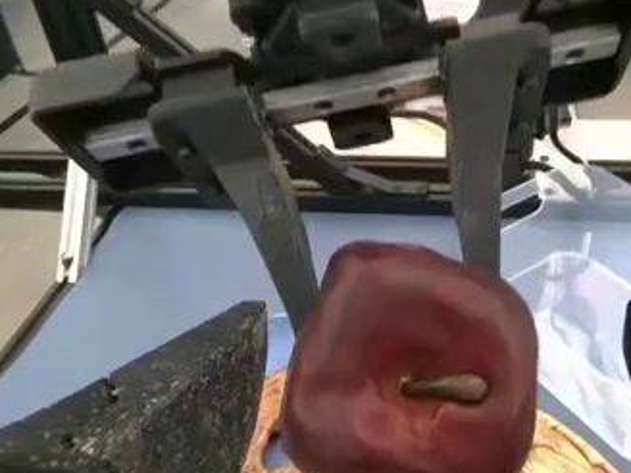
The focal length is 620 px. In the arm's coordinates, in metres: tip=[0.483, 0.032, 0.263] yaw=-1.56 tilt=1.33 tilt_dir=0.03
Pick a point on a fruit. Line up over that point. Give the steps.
Fruit: at (410, 377)
Going straight down, the gripper lands at: (447, 416)
Gap right in the picture ≈ -0.007 m
Gap up in the picture ≈ 0.007 m
Picture right, in the arm's axes = (cos(yaw), sin(yaw)) = (cos(-1.56), sin(-1.56)) = (0.011, -1.000)
Picture up, in the arm's axes = (-sin(yaw), cos(yaw)) = (1.000, 0.011)
Move = gap right * picture right + gap up * picture up = -0.007 * (0.011, -1.000) + 0.007 * (1.000, 0.011) = (0.007, 0.007) m
Target = tip + move = (0.483, 0.032) + (0.007, 0.007) = (0.490, 0.039) m
Distance to move = sqrt(0.007^2 + 0.007^2) = 0.010 m
Lined up before moving (within 0.02 m)? 0.010 < 0.02, so yes
